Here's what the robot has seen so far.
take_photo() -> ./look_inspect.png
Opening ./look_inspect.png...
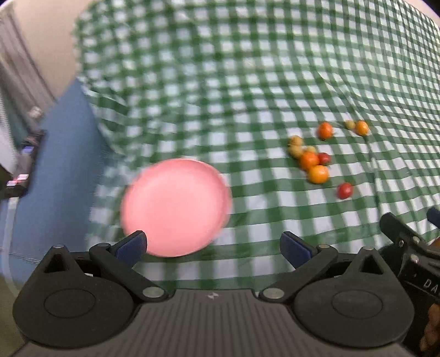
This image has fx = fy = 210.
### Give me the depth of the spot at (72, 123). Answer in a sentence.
The estimated depth of the spot at (72, 123) from the camera is 32.9 centimeters.

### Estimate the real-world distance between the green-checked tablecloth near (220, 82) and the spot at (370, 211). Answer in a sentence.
distance from the green-checked tablecloth near (220, 82) to the spot at (370, 211) is roughly 50.9 centimeters

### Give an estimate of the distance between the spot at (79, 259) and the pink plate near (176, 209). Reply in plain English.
Straight-line distance, the spot at (79, 259) to the pink plate near (176, 209): 27.7 centimeters.

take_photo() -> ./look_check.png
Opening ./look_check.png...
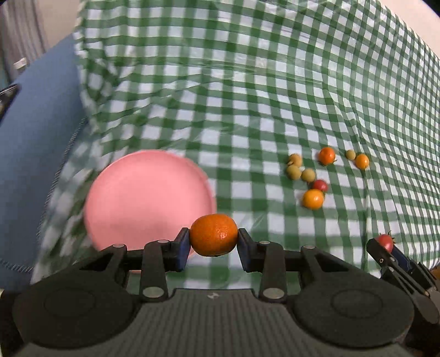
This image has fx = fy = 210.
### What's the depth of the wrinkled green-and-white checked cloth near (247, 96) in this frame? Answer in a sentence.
The camera is separated from the wrinkled green-and-white checked cloth near (247, 96) by 47.8 centimeters.

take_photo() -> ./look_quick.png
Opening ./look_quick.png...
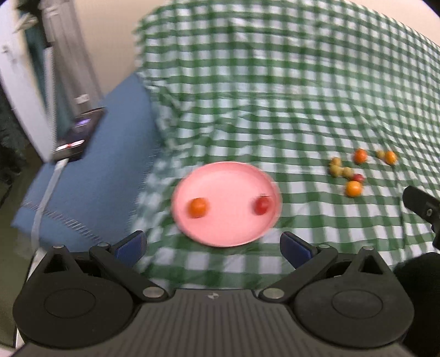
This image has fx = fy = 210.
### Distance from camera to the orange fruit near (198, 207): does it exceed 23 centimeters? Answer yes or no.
Yes.

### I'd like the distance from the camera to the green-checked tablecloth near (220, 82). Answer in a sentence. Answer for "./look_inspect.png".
From the look of it, the green-checked tablecloth near (220, 82) is 54.5 centimeters from the camera.

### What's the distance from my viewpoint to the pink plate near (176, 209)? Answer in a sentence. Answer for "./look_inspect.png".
The camera is separated from the pink plate near (176, 209) by 35.5 centimeters.

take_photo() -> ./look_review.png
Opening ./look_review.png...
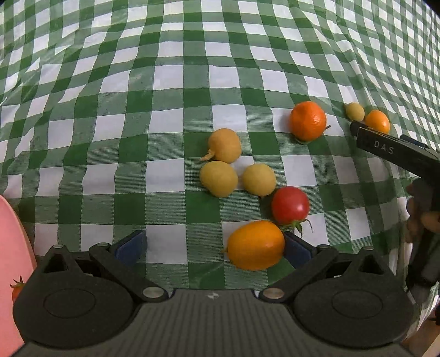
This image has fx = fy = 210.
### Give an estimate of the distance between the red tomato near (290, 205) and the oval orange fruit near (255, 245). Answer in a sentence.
distance from the red tomato near (290, 205) to the oval orange fruit near (255, 245) is roughly 4.0 centimeters

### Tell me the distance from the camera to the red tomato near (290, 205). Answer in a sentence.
Relative to the camera, the red tomato near (290, 205) sits at a depth of 14.1 centimeters.

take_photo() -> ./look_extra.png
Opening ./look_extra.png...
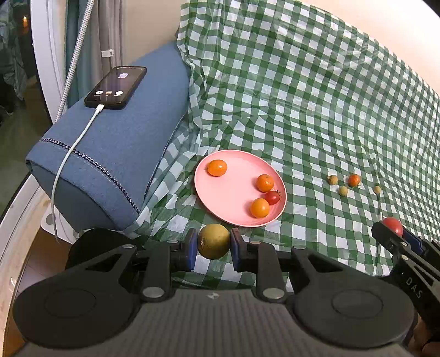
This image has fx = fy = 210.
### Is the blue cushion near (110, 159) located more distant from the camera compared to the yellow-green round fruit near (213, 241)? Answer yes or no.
Yes.

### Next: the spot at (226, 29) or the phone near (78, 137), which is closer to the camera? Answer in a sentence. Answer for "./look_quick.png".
Between the spot at (226, 29) and the phone near (78, 137), the one closer to the camera is the phone near (78, 137).

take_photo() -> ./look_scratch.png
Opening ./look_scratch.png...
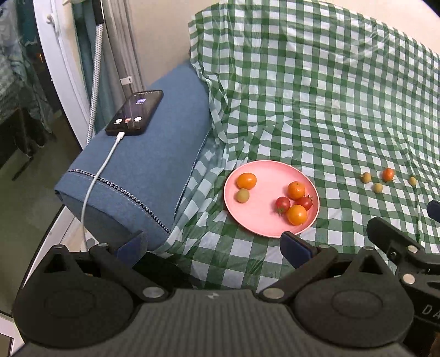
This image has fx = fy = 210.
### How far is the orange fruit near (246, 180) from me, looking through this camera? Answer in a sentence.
The estimated depth of the orange fruit near (246, 180) from the camera is 41.6 centimeters.

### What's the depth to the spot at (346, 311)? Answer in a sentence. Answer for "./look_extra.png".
The range from the camera to the spot at (346, 311) is 4.2 centimeters.

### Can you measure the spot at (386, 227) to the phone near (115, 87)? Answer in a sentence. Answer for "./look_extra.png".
The Euclidean distance from the spot at (386, 227) to the phone near (115, 87) measures 43.6 centimeters.

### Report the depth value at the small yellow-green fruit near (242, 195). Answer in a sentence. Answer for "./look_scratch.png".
Relative to the camera, the small yellow-green fruit near (242, 195) sits at a depth of 39.9 centimeters.

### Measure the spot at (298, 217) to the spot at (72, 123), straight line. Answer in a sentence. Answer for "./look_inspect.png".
The spot at (72, 123) lies at a distance from the spot at (298, 217) of about 47.0 centimeters.

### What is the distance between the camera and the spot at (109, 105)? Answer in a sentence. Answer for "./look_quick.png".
The image puts the spot at (109, 105) at a depth of 40.7 centimeters.

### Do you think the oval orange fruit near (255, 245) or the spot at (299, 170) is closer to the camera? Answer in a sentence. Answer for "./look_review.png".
Between the spot at (299, 170) and the oval orange fruit near (255, 245), the nearer to the camera turns out to be the oval orange fruit near (255, 245).

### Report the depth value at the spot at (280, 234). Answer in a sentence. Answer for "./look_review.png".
The distance between the lens and the spot at (280, 234) is 13.1 centimeters.

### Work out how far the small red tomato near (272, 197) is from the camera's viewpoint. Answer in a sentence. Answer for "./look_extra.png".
Seen from the camera, the small red tomato near (272, 197) lies at a depth of 40.7 centimeters.

